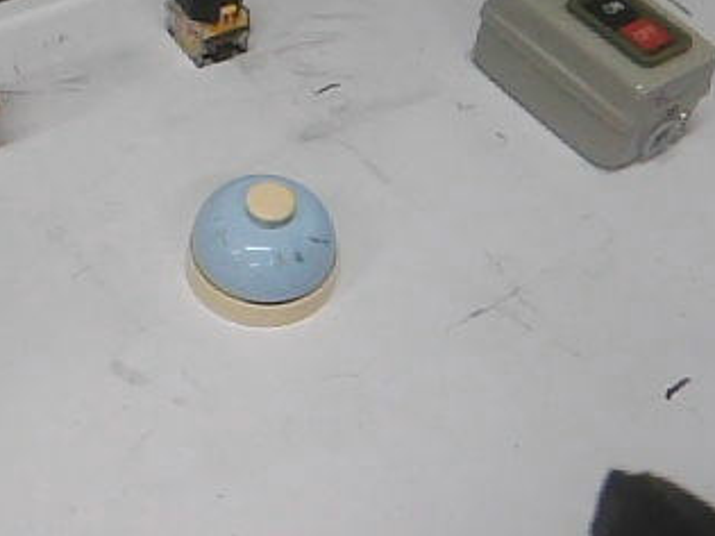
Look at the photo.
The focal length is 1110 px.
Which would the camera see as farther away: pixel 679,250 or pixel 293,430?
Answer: Pixel 679,250.
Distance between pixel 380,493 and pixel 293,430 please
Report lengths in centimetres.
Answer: About 4 centimetres.
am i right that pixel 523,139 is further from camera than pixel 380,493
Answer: Yes.
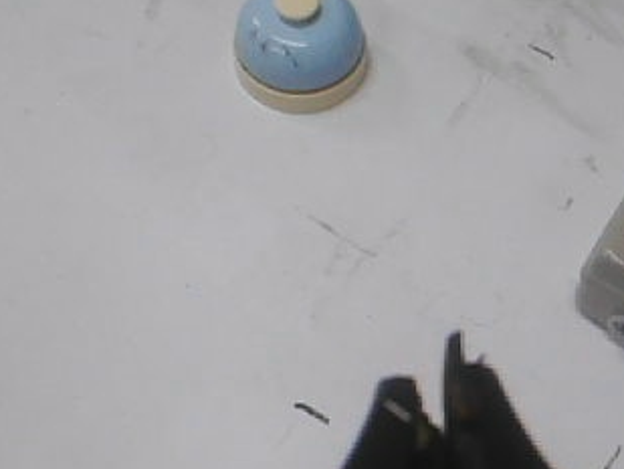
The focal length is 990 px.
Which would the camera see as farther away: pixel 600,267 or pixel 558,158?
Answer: Pixel 558,158.
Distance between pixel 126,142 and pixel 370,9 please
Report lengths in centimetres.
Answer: About 14 centimetres.
